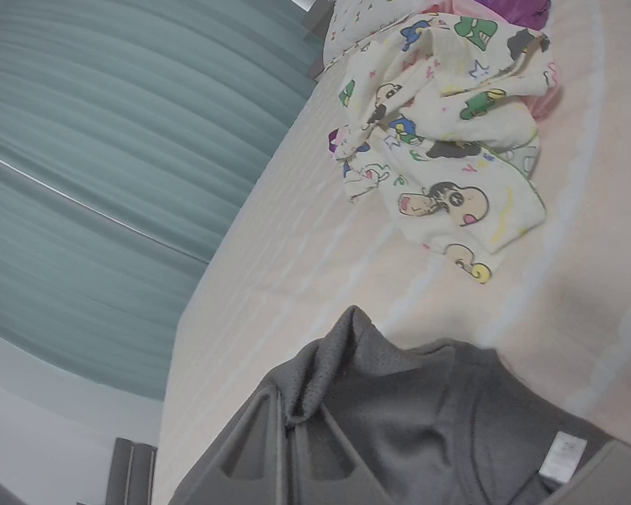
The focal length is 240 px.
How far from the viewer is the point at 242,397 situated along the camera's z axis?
0.33m

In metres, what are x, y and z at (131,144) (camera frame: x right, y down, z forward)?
(-1.023, -0.640, 1.038)

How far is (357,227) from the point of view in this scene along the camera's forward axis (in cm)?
31.2

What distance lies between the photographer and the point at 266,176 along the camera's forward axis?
3.089ft

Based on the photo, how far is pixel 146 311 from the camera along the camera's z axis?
1.43m

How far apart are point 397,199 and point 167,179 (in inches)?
55.17

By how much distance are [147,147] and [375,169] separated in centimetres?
139.8

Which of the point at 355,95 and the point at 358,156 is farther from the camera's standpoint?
the point at 358,156

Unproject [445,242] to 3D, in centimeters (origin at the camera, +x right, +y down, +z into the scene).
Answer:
(10.6, -0.9, 18.3)

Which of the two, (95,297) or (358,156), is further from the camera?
(95,297)

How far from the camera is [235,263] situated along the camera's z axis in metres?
0.71

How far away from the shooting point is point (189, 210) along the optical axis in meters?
1.32

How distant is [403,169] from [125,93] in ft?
5.08

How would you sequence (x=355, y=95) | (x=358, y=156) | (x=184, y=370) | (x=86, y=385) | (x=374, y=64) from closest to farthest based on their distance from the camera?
(x=374, y=64) < (x=355, y=95) < (x=358, y=156) < (x=184, y=370) < (x=86, y=385)

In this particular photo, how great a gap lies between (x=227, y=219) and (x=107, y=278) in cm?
96.0

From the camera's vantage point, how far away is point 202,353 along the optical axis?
1.919ft

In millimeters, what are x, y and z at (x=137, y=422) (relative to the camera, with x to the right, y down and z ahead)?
(-1524, 1503, 1406)

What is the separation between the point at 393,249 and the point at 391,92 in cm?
16.7

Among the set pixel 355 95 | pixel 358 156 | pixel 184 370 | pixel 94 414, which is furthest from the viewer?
pixel 94 414

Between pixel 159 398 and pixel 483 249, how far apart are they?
271.6 cm

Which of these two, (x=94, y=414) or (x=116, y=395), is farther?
(x=116, y=395)

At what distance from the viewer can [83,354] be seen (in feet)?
4.18

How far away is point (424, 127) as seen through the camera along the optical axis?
20.1cm
